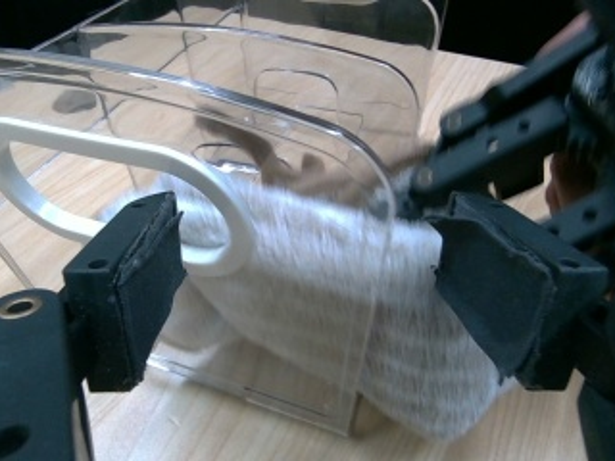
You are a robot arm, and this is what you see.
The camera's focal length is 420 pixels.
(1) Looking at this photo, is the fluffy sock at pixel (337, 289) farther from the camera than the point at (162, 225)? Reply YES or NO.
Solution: YES.
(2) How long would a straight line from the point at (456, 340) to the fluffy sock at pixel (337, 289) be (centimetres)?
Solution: 3.9 cm.
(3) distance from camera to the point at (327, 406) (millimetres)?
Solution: 182 mm.
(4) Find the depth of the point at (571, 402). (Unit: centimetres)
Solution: 18.6 cm.
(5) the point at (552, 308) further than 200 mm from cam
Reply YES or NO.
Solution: NO.
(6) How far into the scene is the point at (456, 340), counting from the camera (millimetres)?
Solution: 127 mm.
